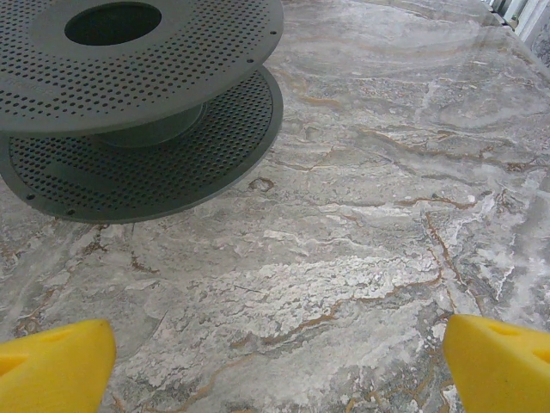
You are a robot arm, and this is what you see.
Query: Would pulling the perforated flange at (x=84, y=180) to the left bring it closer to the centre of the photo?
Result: no
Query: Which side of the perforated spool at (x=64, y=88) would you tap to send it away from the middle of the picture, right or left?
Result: right
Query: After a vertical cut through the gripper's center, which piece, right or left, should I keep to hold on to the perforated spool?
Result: left
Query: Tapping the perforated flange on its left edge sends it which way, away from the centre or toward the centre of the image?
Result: toward the centre
